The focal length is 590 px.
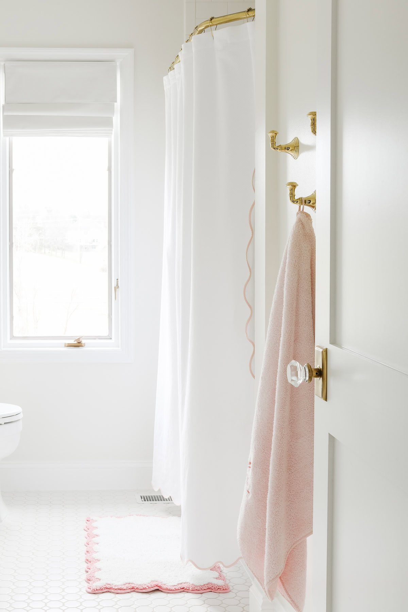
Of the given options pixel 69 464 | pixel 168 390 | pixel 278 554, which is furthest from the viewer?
pixel 69 464

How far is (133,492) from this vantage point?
3.20 metres

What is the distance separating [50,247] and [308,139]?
2.18 metres

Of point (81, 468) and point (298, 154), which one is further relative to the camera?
point (81, 468)

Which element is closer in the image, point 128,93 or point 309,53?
point 309,53

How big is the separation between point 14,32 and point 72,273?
1.30 metres

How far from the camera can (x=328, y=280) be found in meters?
1.06

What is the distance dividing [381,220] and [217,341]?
130 centimetres

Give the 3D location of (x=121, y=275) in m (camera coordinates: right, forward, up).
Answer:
(-0.45, 3.25, 0.16)

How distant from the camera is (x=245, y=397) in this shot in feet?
6.89

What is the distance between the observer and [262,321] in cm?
183

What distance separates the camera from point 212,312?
6.88ft

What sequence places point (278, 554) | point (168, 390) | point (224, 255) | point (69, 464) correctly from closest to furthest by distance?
point (278, 554) < point (224, 255) < point (168, 390) < point (69, 464)

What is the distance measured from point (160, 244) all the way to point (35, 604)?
1847mm

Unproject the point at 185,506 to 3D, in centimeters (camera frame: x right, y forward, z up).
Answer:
(-7, 212, -72)

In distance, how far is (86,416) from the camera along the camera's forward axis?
3.26 metres

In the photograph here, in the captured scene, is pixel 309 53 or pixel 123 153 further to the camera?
pixel 123 153

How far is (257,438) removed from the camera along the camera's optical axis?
1469 millimetres

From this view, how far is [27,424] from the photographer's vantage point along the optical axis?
127 inches

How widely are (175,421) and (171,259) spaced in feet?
2.42

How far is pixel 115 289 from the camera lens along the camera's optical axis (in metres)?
3.27

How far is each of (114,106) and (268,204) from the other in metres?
1.77

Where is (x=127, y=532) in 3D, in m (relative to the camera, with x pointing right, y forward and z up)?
(-0.34, 2.62, -1.00)
